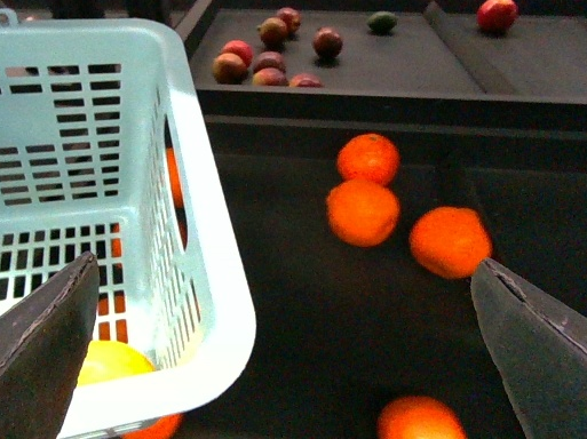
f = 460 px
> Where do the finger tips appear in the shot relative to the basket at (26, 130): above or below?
Below.
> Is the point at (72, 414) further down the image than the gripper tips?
Yes.
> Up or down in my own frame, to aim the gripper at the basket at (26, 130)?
Down.
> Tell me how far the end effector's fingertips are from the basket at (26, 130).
0.343 meters.
